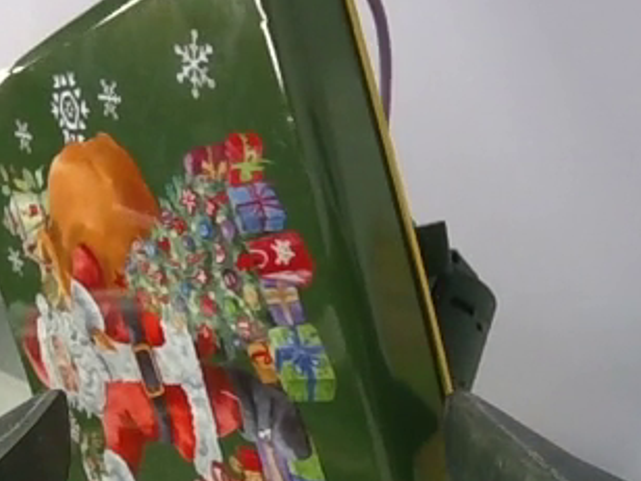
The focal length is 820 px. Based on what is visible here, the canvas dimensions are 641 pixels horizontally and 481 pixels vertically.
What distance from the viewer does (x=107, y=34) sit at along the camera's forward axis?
174mm

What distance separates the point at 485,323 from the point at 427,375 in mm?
310

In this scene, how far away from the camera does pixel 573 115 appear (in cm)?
73.9

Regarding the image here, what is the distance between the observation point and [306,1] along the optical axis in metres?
0.142

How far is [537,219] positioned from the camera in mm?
790

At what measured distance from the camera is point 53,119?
0.201 m

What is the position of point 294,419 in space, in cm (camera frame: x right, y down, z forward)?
(-0.5, 3.6, 16.1)

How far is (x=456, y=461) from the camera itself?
5.44 inches

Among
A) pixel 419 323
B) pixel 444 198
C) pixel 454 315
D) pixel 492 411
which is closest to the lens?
pixel 492 411

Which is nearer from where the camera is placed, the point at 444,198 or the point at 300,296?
the point at 300,296

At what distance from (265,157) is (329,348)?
0.120ft

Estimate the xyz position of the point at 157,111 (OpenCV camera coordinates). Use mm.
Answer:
(-33, -26, 168)

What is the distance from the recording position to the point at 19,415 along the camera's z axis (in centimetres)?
12.1

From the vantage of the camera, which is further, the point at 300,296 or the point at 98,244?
the point at 98,244

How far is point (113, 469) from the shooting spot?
231mm

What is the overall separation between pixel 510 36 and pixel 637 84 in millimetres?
113

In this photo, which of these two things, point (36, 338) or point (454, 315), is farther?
point (454, 315)

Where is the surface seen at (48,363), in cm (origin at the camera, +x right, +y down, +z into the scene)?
(-8.4, 3.8, 24.6)

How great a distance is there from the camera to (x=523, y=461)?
107 mm

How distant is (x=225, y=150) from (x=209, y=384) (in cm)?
5.6

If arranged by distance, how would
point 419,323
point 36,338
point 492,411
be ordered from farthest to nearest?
point 36,338 → point 419,323 → point 492,411

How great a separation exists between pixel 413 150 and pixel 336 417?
0.647 m
